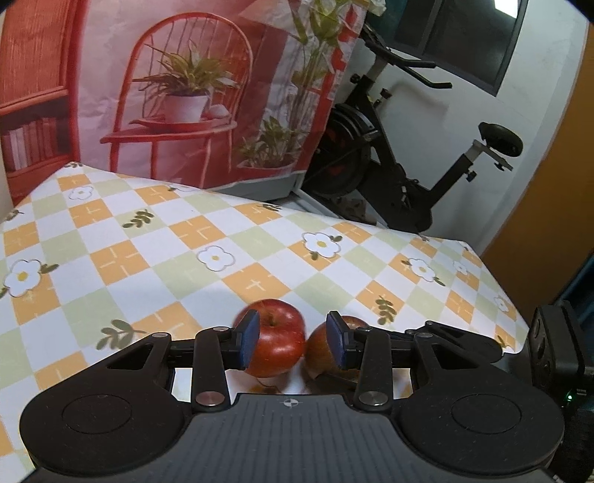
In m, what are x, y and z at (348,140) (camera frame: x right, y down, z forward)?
(0.271, -0.525, 1.222)

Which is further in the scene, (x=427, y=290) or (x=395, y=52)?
(x=395, y=52)

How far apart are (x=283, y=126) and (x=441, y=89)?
85.8 centimetres

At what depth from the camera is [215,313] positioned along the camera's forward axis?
26.0 cm

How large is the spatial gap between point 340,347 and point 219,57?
82.9 centimetres

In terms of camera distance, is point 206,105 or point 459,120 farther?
point 459,120

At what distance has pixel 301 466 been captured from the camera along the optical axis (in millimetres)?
40

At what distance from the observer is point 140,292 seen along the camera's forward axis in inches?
9.75

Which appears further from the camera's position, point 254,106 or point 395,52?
point 395,52

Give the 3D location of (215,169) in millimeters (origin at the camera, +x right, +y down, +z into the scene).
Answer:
(-267, -288, 931)

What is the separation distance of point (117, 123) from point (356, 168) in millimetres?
1046

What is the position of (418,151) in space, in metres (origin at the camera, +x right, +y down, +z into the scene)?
(0.664, -0.526, 1.282)

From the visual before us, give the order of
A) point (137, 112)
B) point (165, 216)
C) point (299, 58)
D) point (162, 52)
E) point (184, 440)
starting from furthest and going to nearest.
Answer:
1. point (299, 58)
2. point (137, 112)
3. point (162, 52)
4. point (165, 216)
5. point (184, 440)

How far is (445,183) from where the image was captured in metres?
1.021

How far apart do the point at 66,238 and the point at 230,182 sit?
0.807 metres

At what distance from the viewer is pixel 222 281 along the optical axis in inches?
11.59

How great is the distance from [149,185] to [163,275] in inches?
7.77

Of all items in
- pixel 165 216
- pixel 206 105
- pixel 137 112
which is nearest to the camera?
pixel 165 216

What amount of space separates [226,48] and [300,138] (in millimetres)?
574

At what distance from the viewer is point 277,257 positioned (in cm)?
35.3

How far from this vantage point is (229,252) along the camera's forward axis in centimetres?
33.1

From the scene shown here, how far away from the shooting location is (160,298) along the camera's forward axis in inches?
9.89

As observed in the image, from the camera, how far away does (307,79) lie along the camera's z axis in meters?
0.939
